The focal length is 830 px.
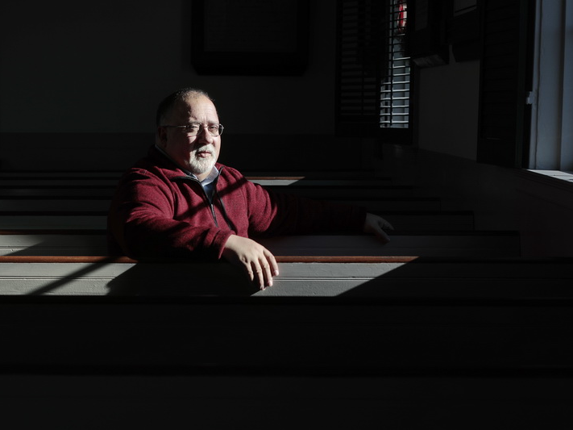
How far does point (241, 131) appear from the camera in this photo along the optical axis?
7277 mm

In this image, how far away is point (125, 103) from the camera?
720 cm

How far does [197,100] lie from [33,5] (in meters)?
5.15

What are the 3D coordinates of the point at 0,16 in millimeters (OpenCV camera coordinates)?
(-2459, -1704, 7138)

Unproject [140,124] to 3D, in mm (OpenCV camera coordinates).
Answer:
(-1274, -789, 7236)

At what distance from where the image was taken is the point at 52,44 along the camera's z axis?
717 centimetres

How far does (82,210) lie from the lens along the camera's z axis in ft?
11.7

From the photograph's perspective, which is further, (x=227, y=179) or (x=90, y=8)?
(x=90, y=8)

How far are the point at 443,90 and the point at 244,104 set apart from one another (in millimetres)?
3310

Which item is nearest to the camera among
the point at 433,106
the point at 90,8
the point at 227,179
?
the point at 227,179

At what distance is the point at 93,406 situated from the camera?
136 centimetres

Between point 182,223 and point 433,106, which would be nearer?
point 182,223

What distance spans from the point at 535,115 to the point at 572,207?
549mm

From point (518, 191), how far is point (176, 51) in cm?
477

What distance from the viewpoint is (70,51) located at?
7.17 metres

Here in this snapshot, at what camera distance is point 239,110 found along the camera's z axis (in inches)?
285

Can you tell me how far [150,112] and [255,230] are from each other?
474cm

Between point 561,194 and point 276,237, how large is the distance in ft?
2.97

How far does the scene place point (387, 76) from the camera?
5.24 m

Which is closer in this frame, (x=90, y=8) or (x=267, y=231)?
(x=267, y=231)

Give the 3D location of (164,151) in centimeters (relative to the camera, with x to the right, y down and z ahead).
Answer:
(-38, -20, 254)

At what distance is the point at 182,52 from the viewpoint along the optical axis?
716 centimetres

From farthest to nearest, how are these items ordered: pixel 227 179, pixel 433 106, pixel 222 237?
pixel 433 106 > pixel 227 179 > pixel 222 237
